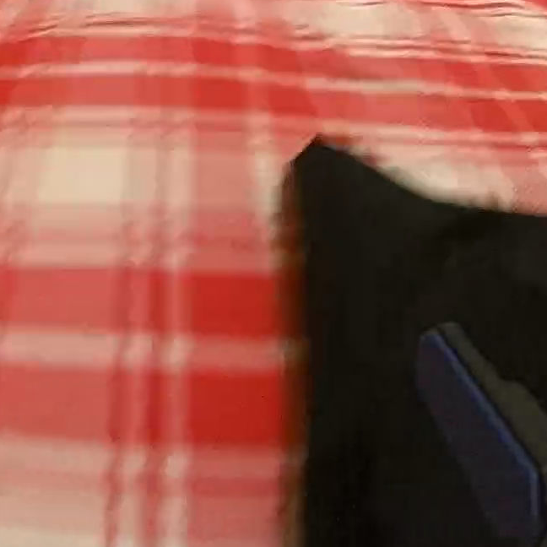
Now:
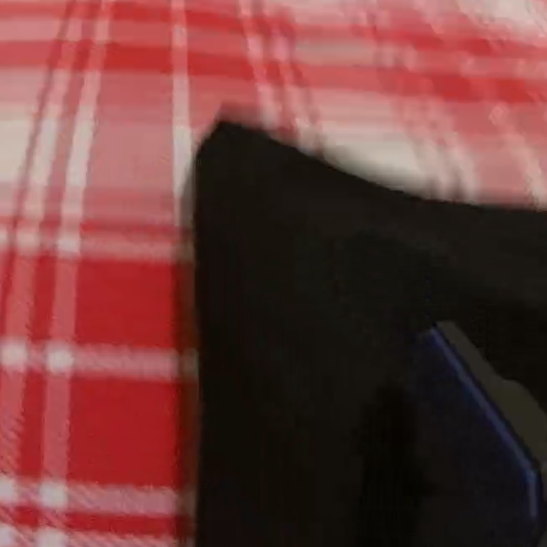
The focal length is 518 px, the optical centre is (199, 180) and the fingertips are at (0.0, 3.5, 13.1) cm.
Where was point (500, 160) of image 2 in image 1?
[530, 177]
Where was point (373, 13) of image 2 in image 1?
[414, 40]
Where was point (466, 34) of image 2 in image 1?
[498, 59]
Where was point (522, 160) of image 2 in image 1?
out of view
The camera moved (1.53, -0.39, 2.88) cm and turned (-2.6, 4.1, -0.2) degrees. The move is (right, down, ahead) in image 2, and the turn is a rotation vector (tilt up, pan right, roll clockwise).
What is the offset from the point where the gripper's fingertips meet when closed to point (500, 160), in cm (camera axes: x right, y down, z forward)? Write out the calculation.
Same point in image 1: (530, 177)
Lens distortion: too large to triangulate
Depth by eye ≈ 21.5 cm
Right of the camera ≈ 14.2 cm
Down from the camera ≈ -0.9 cm
Offset = (right, down, depth) − fingertips = (14.2, -0.9, 21.5) − (0.0, 3.5, 13.1) = (14.2, -4.4, 8.4) cm
Between the fingers? no
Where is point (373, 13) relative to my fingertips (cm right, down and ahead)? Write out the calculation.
Same point in image 1: (414, 40)
Lens distortion: too large to triangulate
Depth by eye ≈ 29.4 cm
Right of the camera ≈ 10.7 cm
Down from the camera ≈ -10.3 cm
Offset = (right, down, depth) − fingertips = (10.7, -10.3, 29.4) − (0.0, 3.5, 13.1) = (10.7, -13.8, 16.3) cm
Between the fingers? no
